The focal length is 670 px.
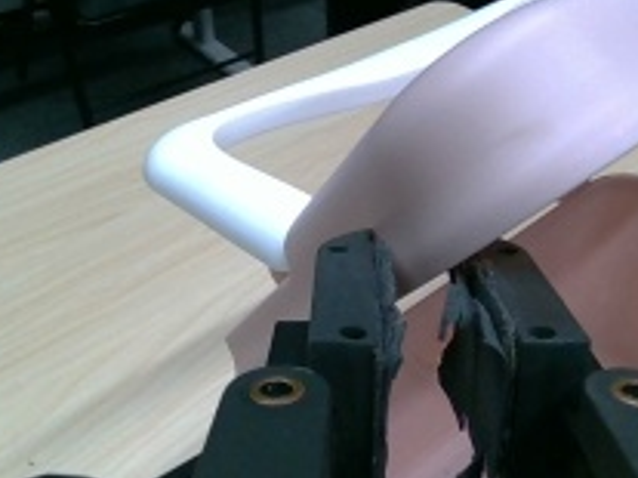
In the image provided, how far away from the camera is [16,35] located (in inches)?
77.84

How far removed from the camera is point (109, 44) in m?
2.031

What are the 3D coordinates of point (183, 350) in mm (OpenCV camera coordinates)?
(-78, 65, 393)

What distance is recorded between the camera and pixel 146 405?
0.365 meters

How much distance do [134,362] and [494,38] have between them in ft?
1.099

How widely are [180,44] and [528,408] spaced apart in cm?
208.8

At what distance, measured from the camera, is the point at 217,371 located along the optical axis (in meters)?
0.379

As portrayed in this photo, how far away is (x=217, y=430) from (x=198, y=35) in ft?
6.669

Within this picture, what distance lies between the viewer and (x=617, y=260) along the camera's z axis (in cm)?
31.4

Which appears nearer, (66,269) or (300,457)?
(300,457)

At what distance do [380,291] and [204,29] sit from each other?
1.969 metres

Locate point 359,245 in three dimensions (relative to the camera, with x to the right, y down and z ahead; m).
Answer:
(0.006, 0.001, 0.102)

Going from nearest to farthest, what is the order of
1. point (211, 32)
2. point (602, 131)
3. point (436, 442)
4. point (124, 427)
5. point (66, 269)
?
point (602, 131)
point (436, 442)
point (124, 427)
point (66, 269)
point (211, 32)

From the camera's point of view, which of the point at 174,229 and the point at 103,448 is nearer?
the point at 103,448

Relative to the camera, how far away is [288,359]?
0.278 feet

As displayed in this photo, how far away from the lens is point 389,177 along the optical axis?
0.103 metres

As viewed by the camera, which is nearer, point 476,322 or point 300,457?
point 300,457

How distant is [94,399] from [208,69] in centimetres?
164.9

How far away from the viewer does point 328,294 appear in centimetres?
8.7

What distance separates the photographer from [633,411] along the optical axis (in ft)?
0.215

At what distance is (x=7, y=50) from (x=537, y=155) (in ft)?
7.135

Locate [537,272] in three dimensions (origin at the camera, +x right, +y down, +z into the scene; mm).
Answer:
(31, 5, 93)

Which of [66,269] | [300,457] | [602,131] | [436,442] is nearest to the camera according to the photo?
[300,457]
